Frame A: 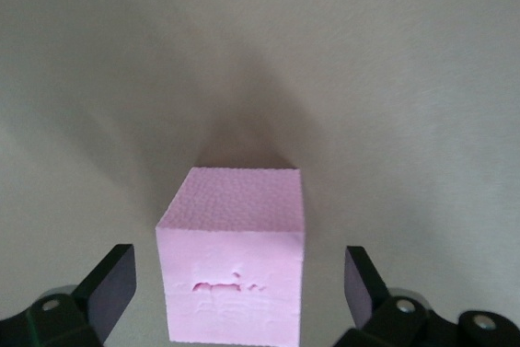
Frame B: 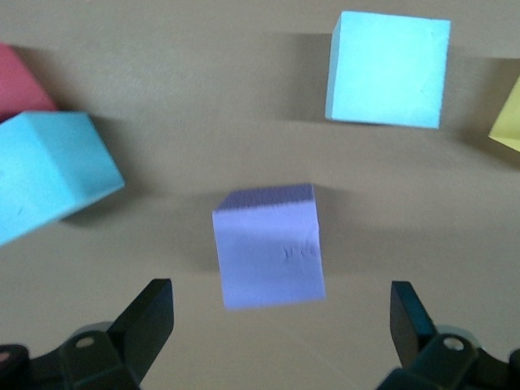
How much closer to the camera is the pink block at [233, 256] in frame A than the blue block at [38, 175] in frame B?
2.8 in
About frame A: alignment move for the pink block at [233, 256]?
0.1 in left / 0.5 in up
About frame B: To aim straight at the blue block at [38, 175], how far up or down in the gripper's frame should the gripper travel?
1.9 in up
